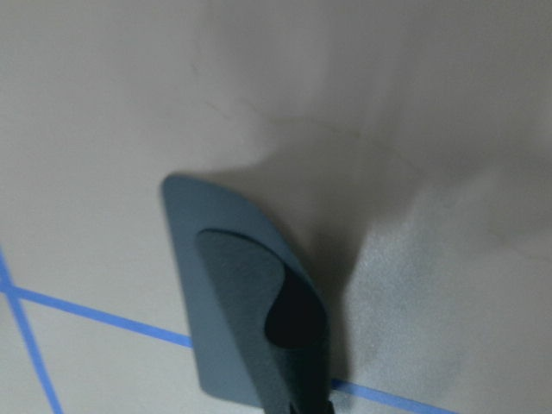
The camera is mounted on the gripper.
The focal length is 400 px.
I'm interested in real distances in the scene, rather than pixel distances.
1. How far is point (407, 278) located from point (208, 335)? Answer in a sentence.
Taking depth into account, point (407, 278) and point (208, 335) are 11.8 centimetres apart.
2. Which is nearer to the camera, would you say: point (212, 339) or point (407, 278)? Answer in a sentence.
Point (212, 339) and point (407, 278) differ in depth, and the closer of them is point (407, 278).
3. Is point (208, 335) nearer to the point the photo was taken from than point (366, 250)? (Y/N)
N
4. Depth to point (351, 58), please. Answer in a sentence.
From where the picture was taken, point (351, 58) is about 13.4 centimetres away.
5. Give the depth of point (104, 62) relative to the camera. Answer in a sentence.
The estimated depth of point (104, 62) from the camera is 15.9 centimetres.
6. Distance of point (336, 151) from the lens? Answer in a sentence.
From the viewpoint of this photo, point (336, 151) is 15.4 centimetres away.
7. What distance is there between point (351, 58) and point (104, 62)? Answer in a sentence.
Between point (351, 58) and point (104, 62), the distance is 9.8 centimetres.
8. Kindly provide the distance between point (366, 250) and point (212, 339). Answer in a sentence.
The straight-line distance between point (366, 250) and point (212, 339) is 11.0 centimetres.
